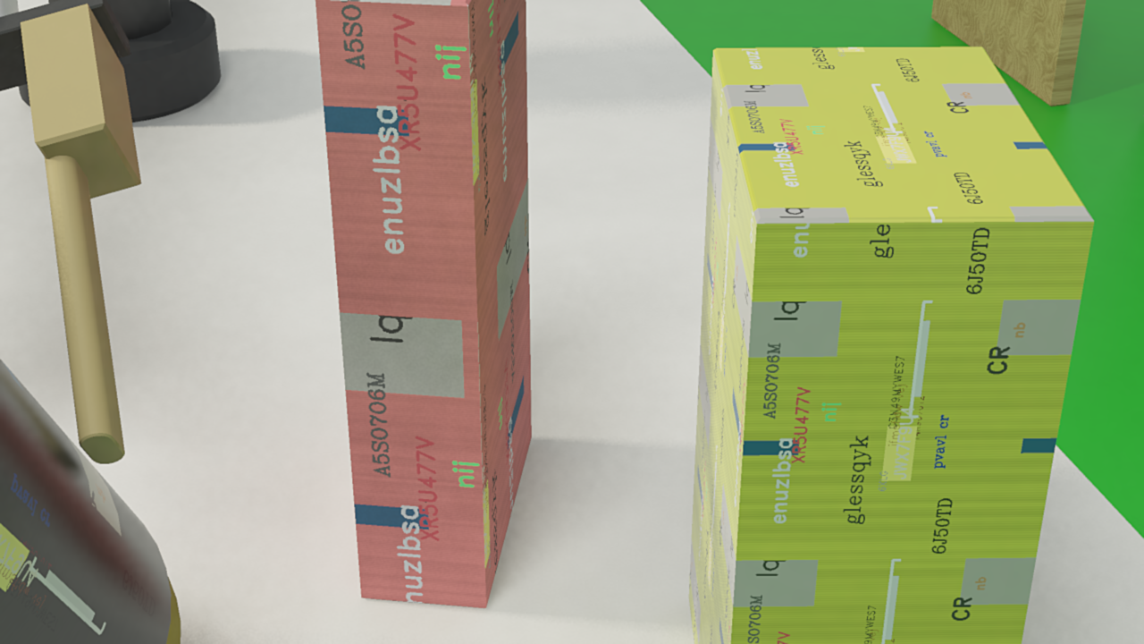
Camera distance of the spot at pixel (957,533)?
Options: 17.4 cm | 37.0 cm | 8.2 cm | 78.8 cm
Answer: 37.0 cm
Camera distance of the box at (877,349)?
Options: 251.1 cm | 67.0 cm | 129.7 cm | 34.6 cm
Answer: 34.6 cm
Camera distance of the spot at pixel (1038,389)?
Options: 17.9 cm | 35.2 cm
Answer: 35.2 cm
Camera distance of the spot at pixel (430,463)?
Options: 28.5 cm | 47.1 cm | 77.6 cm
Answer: 47.1 cm
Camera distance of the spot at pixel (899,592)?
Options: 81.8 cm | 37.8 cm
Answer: 37.8 cm
